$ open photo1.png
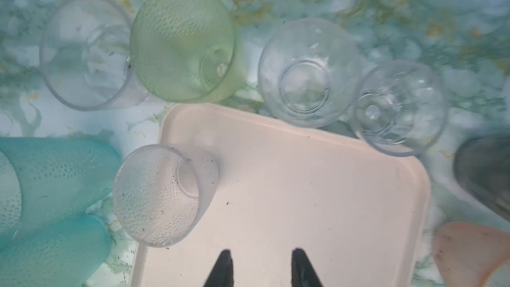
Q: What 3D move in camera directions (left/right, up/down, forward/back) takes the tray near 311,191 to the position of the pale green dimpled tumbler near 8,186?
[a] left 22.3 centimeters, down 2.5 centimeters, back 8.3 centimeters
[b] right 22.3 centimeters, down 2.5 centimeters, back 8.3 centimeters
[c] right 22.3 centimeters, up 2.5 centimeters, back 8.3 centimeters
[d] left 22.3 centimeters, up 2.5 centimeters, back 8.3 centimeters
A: d
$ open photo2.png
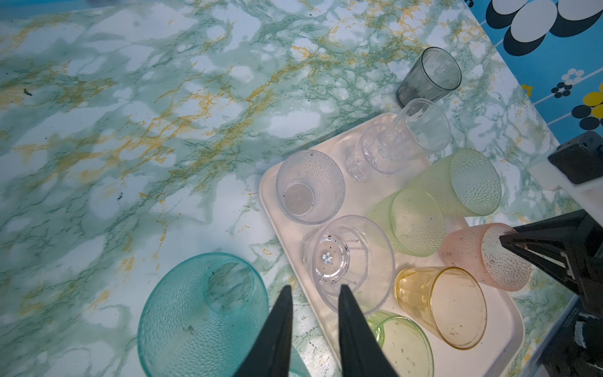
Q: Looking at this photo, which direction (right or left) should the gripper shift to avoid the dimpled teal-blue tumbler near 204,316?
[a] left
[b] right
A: b
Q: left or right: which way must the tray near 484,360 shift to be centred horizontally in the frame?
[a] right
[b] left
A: b
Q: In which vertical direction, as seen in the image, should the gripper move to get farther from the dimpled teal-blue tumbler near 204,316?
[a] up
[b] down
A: a
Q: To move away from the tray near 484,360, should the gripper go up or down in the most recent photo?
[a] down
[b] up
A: b
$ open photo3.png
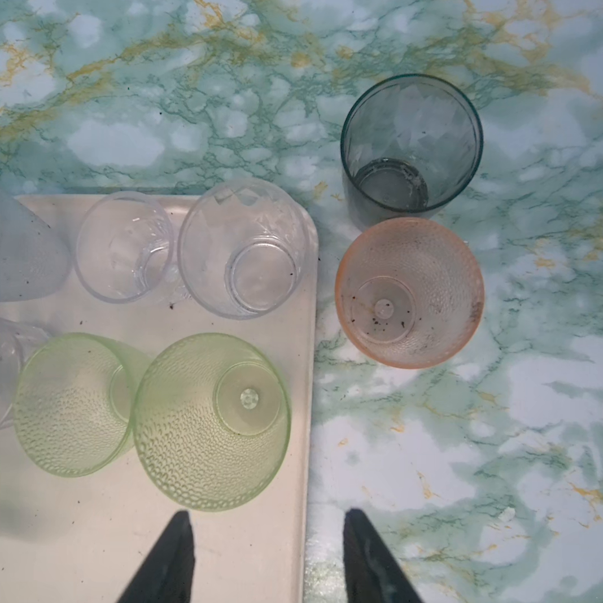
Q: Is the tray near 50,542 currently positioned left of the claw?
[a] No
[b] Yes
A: b
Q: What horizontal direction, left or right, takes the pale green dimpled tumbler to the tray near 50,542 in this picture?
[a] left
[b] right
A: a
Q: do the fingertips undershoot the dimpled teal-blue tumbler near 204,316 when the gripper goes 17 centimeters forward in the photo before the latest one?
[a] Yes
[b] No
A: b
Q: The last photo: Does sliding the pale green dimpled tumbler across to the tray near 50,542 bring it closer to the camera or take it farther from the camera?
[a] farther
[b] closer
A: a
